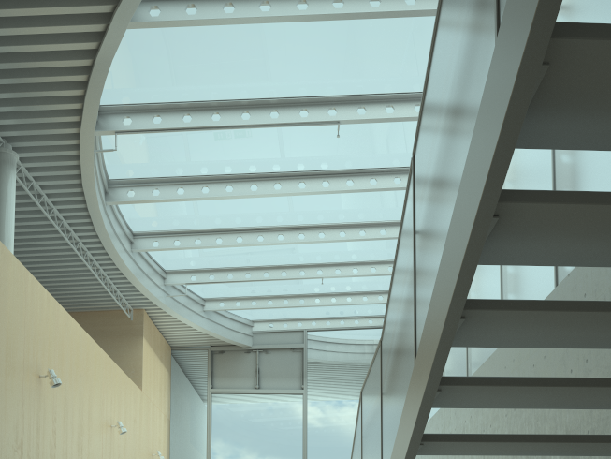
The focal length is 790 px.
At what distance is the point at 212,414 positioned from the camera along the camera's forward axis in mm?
16258

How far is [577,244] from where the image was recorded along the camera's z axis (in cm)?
264

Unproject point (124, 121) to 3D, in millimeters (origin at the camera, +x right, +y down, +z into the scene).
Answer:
(-1886, -1051, 9235)

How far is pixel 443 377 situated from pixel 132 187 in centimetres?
798

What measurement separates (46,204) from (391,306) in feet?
20.4

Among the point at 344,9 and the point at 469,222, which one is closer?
the point at 469,222

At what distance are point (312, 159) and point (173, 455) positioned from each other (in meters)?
8.18

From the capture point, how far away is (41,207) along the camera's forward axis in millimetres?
9436

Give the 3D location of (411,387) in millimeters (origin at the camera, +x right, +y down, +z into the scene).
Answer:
(457, 656, 3429)

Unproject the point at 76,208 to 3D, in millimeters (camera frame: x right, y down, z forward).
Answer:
(-2704, -204, 10095)

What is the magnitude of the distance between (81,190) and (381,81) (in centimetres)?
347

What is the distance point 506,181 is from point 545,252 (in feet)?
19.6

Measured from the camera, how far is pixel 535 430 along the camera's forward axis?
664cm

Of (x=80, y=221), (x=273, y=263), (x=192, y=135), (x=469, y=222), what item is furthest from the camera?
(x=273, y=263)

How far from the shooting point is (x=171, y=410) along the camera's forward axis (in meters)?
16.3

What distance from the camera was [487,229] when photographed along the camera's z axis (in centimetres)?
237

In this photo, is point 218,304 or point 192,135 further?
point 218,304

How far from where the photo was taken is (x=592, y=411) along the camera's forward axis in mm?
5375

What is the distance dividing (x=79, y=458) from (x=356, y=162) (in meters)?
4.92

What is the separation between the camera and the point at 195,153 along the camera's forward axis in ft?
32.7

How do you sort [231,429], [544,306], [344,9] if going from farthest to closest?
1. [231,429]
2. [344,9]
3. [544,306]

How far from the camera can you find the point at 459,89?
2790 millimetres
